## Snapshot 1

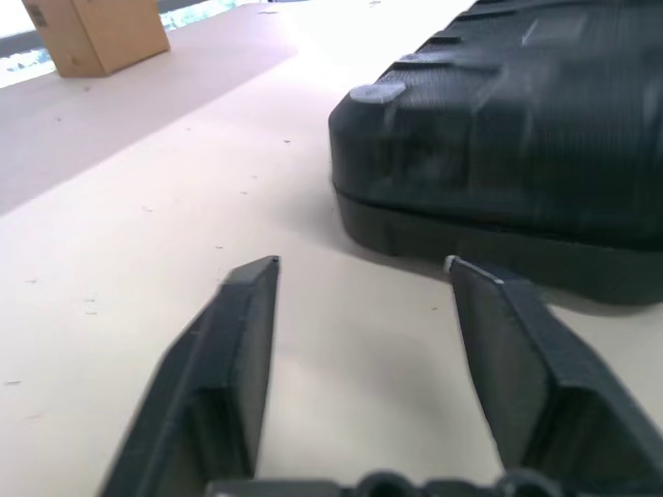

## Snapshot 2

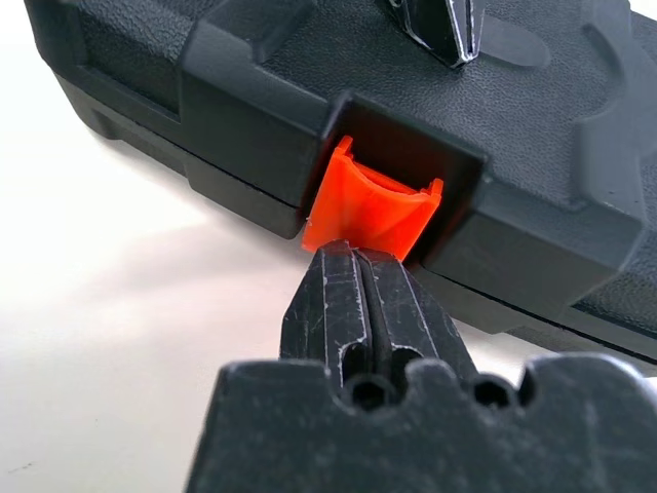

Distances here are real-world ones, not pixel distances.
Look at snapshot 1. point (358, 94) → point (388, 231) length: 5 cm
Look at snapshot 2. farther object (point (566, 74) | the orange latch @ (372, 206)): Point (566, 74)
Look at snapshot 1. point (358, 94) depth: 15 cm
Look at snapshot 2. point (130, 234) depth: 13 cm
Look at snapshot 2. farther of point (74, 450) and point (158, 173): Point (158, 173)
